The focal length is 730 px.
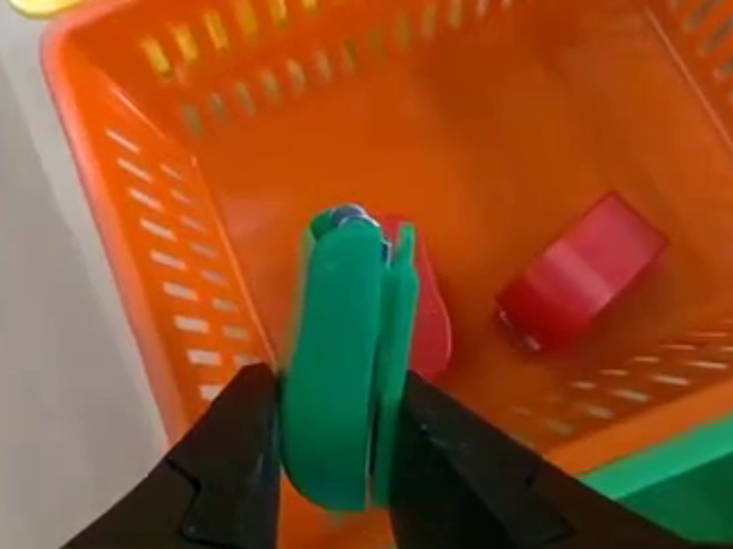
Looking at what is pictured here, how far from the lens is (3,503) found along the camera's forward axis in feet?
0.559

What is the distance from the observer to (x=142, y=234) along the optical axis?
133mm

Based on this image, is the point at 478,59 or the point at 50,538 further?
the point at 478,59

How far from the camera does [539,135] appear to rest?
0.188 meters

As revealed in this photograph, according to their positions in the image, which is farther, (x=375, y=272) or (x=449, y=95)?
(x=449, y=95)

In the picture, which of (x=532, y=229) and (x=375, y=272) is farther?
(x=532, y=229)

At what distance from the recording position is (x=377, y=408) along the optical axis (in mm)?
94

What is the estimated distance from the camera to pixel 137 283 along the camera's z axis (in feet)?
0.404

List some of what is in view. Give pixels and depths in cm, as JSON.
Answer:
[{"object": "orange basket", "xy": [704, 135], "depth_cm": 18.5}, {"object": "green stapler", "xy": [339, 352], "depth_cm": 8.9}, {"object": "red stapler", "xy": [577, 272], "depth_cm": 15.9}]

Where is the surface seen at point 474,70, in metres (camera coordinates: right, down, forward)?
(0.027, -0.053, 0.192)

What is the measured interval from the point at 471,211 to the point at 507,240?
0.011 m

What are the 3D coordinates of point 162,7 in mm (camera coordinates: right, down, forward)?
(-41, -54, 142)

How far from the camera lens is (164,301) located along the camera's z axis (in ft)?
0.424

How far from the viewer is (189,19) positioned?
0.485 feet

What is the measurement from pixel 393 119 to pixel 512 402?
0.076 m

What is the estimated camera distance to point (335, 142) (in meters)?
0.188

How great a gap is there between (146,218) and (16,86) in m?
0.092

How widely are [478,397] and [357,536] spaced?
65 millimetres
